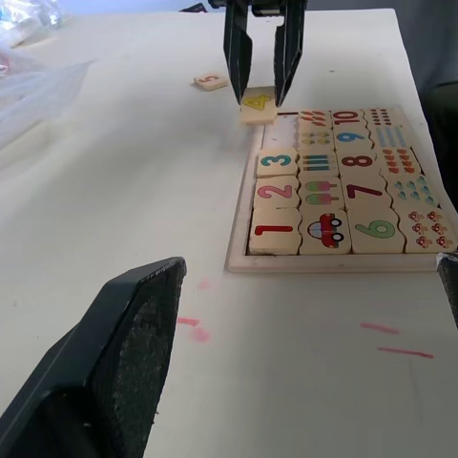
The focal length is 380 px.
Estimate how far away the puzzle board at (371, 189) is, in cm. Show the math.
Actual span ≈ 13.0 cm
Edges: (241, 190), (443, 189)
Apparent span = √((443 − 241)² + (190 − 189)²) = 202 px
Distance from the camera = focal length × actual span ÷ apparent span = 380 × 13.0 ÷ 202 = 24.5 cm
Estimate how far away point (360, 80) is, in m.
0.405
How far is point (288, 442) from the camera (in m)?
0.132
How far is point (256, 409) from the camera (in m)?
0.141
